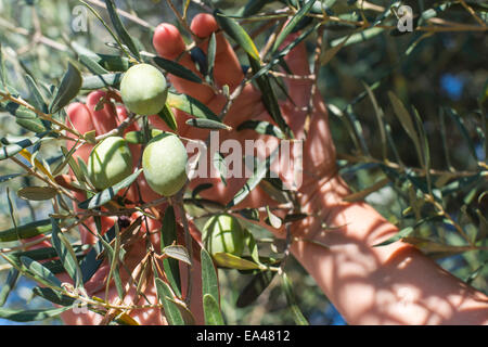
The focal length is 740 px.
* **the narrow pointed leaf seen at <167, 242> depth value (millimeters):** 318
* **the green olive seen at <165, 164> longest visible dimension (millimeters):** 24
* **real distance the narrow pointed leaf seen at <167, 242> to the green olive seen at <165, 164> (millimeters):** 44
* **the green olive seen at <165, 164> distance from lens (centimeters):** 28.9
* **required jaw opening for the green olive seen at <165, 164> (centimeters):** 1.7
